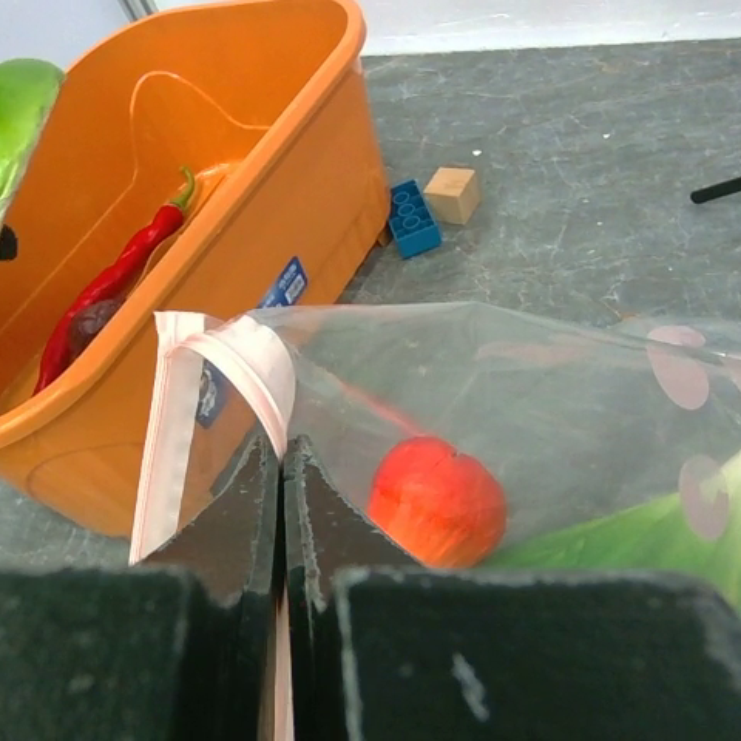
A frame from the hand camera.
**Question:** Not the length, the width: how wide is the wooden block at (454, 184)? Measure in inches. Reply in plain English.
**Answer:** The true width of the wooden block at (454, 184) is 1.6 inches.

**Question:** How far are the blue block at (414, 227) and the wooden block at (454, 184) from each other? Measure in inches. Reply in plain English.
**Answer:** In the real scene, the blue block at (414, 227) and the wooden block at (454, 184) are separated by 1.7 inches, point to point.

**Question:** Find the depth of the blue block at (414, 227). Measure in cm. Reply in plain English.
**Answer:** The blue block at (414, 227) appears at a camera distance of 49.3 centimeters.

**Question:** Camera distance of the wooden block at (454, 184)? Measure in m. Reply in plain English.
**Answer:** The range from the camera to the wooden block at (454, 184) is 0.492 meters.

